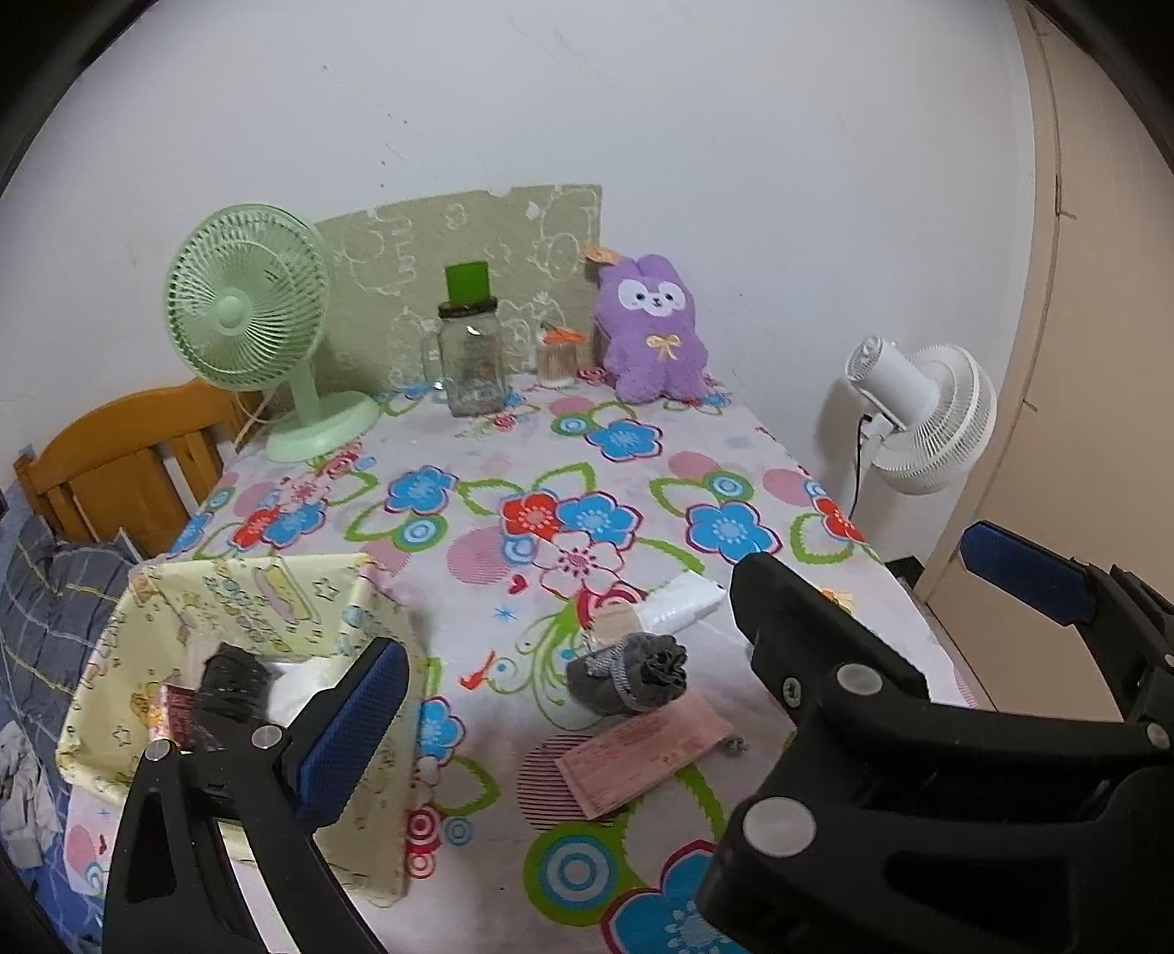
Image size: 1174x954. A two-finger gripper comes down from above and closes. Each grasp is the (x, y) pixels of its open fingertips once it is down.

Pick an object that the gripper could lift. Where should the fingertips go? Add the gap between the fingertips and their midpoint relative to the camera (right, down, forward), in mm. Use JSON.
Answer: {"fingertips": [[596, 642], [674, 734]], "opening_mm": 70, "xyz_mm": [21, 91, 225]}

